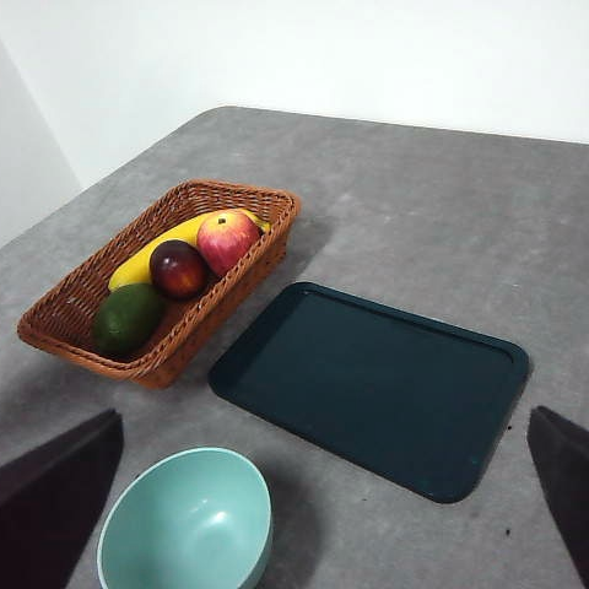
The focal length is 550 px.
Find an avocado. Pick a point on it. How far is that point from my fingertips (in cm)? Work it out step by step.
Where the fingertips would meet: at (329, 425), depth ≈ 12.3 cm
Avocado: at (128, 317), depth ≈ 55.6 cm
Ahead = object depth − fingertip depth = 55.6 − 12.3 = 43.3 cm
Right of the fingertips ≈ -19.9 cm
Down from the fingertips ≈ -0.5 cm
Total distance = √(ahead² + right² + down²) = √(43.3² + (-19.9)² + (-0.5)²) = 47.7 cm
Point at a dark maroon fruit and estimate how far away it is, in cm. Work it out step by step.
Location: (178, 269)
Opposite edges: (162, 243), (192, 296)
Size in the image = √((192 − 162)² + (296 − 243)²) = 61 px
Real size ≈ 6.5 cm
Depth = focal length × real size ÷ size in the image = 550 × 6.5 ÷ 61 = 58.6 cm
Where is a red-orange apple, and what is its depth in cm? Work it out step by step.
Location: (231, 239)
Opposite edges: (204, 260), (246, 213)
Size in the image = √((246 − 204)² + (260 − 213)²) = 63 px
Real size ≈ 6.8 cm
Depth = focal length × real size ÷ size in the image = 550 × 6.8 ÷ 63 = 59.4 cm
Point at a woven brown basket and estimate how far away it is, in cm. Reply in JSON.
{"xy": [84, 322], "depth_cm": 60.6}
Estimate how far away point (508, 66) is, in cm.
71.8
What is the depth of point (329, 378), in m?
0.507
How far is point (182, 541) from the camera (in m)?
0.414
